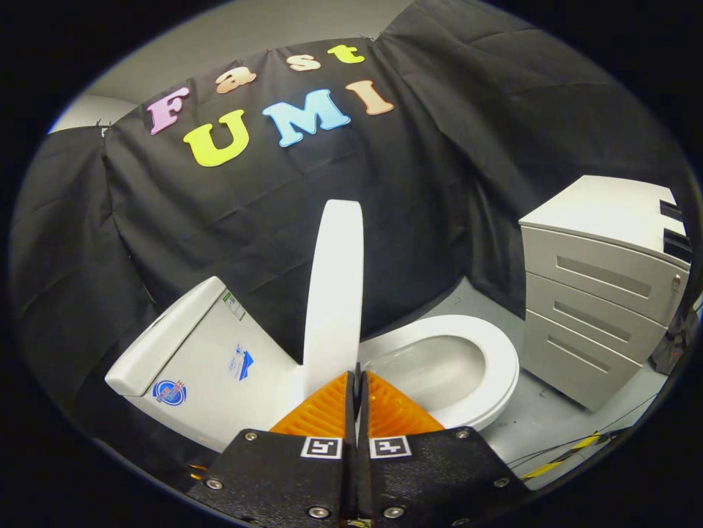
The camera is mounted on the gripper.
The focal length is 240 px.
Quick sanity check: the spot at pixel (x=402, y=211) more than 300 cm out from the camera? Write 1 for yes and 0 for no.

0

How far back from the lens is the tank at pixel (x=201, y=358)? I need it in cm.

Estimated at 28.3 cm.

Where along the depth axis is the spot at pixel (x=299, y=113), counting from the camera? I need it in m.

Roughly 0.932 m.

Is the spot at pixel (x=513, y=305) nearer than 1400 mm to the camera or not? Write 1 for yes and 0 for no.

1

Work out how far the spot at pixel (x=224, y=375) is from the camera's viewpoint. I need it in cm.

Roughly 30.3 cm from the viewpoint.

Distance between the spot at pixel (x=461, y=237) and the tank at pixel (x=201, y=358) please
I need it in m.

Approximately 1.282 m.

